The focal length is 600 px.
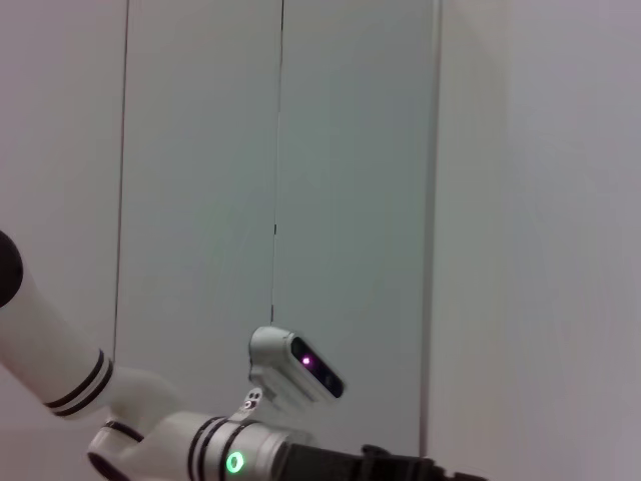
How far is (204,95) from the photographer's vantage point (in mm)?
1468

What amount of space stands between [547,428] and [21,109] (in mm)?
1318

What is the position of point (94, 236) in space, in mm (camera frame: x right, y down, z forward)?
(-556, -14, 1461)

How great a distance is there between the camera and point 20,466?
1.464m

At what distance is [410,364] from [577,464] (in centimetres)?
68.0

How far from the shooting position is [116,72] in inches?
57.34

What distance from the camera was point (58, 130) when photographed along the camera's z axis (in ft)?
4.763

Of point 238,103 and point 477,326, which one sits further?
point 238,103

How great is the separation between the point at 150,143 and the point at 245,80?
0.275m

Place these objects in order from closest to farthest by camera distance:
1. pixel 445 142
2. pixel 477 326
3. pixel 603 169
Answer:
pixel 603 169 → pixel 477 326 → pixel 445 142

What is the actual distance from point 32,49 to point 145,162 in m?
0.371

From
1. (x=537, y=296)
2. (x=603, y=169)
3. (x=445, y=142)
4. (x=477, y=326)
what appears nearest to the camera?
(x=603, y=169)

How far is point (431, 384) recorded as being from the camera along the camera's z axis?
1.428m

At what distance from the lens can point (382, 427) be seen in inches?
58.67

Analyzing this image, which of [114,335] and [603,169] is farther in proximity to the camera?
[114,335]

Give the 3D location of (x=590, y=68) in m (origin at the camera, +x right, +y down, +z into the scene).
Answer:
(0.348, -0.230, 0.809)

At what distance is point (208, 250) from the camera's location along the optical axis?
1.472m

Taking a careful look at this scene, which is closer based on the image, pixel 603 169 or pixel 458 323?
pixel 603 169

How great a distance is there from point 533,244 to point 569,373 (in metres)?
0.206

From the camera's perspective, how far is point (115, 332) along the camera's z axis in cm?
146.7

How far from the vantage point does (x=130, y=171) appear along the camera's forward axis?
1.463 m

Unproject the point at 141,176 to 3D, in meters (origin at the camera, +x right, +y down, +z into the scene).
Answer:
(-0.445, -0.159, 1.464)

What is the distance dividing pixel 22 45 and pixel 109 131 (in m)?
0.283
